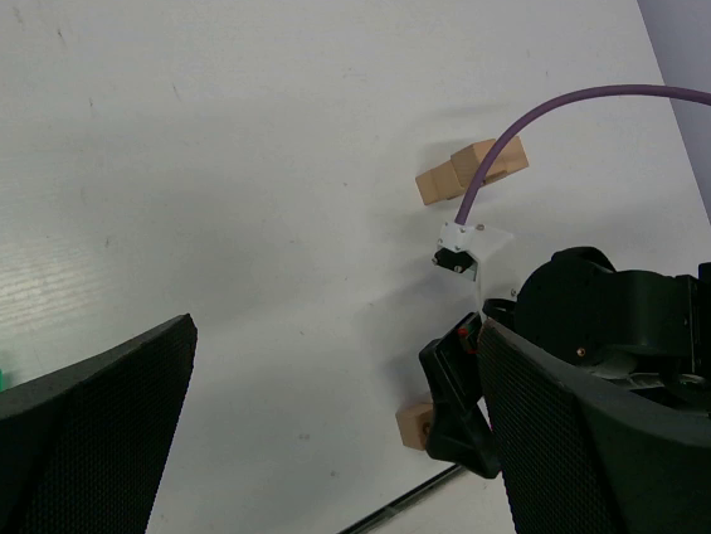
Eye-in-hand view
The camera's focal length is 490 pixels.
Report the point-to-point distance between the surface at [35, 372] and the surface at [420, 455]. I need it in millimetres. Just the number.

315

Does the surface at [35, 372] fall at a range of less than 200 mm from the camera?

no

What depth does the camera see the surface at [420, 455] at? I need it in millimetres. Just the number.

447

How far from the camera would you say the surface at [364, 504] is? I need it in millimetres. Just the number.

414

